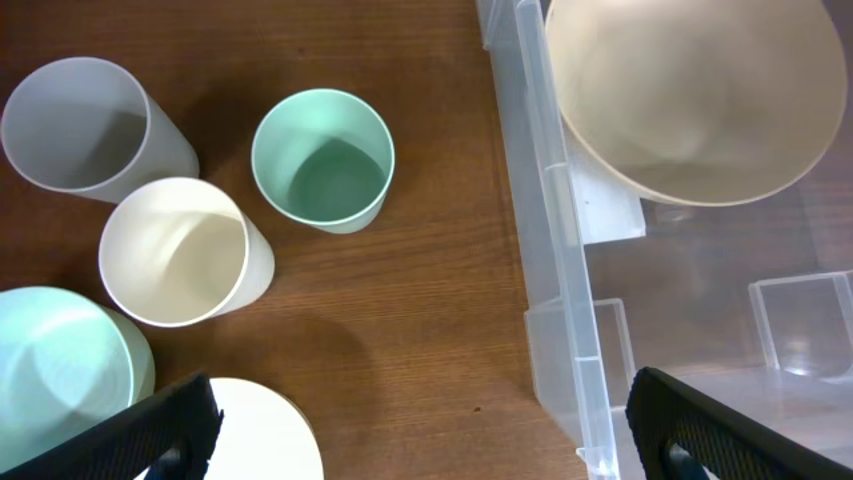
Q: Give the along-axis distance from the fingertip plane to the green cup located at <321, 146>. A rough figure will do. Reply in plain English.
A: The axial distance from the jaws to the green cup located at <321, 146> is 9 inches.
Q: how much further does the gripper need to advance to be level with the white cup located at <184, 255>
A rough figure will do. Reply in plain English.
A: To be level with the white cup located at <184, 255>, the gripper must still advance 7 inches.
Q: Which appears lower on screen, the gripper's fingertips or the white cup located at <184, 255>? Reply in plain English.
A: In the image, the gripper's fingertips appear lower than the white cup located at <184, 255>.
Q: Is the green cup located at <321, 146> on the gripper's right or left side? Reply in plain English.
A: Relative to the end effector, the green cup located at <321, 146> falls on the left.
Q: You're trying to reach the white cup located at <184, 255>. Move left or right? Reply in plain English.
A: With the gripper as reference, the white cup located at <184, 255> sits to the left.
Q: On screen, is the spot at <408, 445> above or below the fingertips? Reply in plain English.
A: In the frame, the spot at <408, 445> is below the fingertips.
